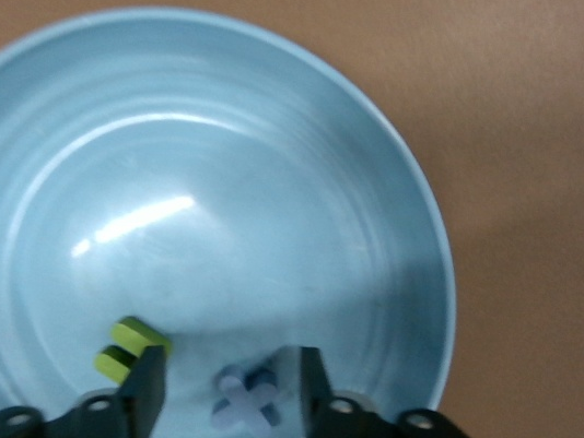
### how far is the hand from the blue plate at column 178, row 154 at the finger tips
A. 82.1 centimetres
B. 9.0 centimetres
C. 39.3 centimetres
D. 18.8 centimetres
B. 9.0 centimetres

